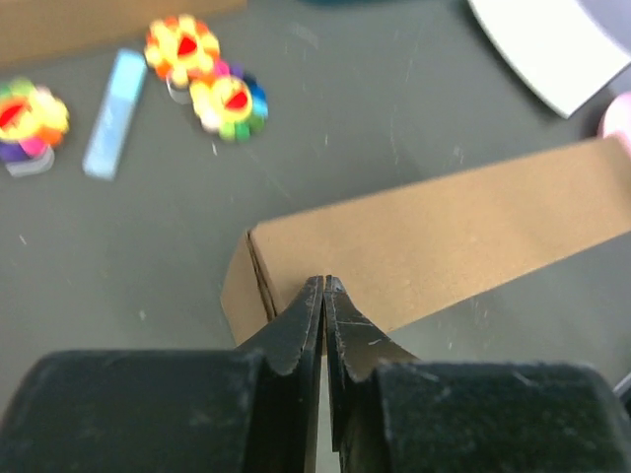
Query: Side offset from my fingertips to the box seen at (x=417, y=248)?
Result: Right 4 cm
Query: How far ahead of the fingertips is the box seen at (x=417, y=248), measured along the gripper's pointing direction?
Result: 3 cm
